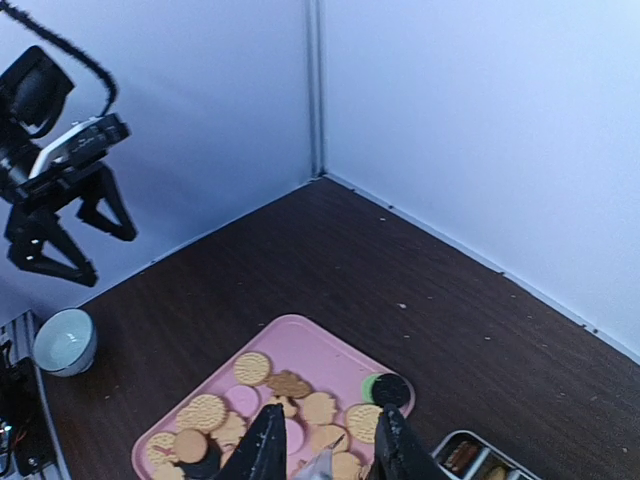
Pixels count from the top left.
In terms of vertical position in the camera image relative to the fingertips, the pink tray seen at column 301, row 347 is further up.
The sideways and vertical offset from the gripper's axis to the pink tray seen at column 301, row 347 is 3.4cm to the left and 22.4cm down.
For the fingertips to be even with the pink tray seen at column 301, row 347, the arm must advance 28.2cm.
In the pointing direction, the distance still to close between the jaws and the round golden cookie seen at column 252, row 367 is 24.2cm.
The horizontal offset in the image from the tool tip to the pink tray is 3.4cm to the left.
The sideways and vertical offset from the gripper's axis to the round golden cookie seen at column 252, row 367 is 9.5cm to the left and 22.7cm down.
